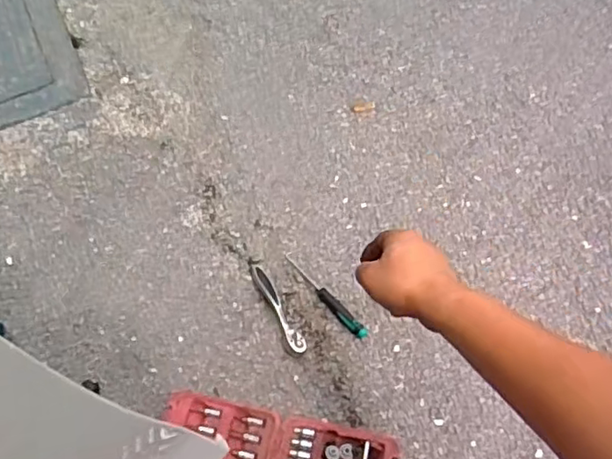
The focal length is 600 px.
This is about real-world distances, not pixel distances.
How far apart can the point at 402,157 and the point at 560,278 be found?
0.297 metres

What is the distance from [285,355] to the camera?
82.8cm

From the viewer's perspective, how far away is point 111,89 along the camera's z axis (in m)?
1.051

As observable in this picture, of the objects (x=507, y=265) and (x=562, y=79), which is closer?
(x=507, y=265)

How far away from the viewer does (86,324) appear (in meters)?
0.865

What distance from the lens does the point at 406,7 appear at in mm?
1104

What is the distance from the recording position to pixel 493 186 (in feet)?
3.061

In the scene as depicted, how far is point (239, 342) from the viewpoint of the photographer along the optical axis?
840 millimetres

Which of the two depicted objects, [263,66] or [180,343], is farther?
[263,66]

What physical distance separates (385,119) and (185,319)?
0.454 m

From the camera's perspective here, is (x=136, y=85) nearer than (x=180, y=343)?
No

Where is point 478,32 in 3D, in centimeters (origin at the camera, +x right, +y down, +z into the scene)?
(30.8, -35.1, 107.1)

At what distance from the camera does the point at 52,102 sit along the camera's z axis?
1040 millimetres

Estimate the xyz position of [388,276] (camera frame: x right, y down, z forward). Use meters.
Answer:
(0.072, 0.041, 0.519)

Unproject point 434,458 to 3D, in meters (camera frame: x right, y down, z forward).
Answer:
(0.162, 0.290, 0.756)

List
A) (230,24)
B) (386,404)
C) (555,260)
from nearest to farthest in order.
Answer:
(386,404)
(555,260)
(230,24)

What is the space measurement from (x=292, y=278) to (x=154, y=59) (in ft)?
1.637

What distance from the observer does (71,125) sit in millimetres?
1015

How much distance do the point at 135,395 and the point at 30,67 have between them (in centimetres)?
63.3

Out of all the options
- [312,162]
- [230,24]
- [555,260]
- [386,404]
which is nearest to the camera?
[386,404]

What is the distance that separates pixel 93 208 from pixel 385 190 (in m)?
0.460

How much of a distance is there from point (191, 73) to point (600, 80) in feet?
2.311

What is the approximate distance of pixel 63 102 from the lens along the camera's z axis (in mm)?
1040
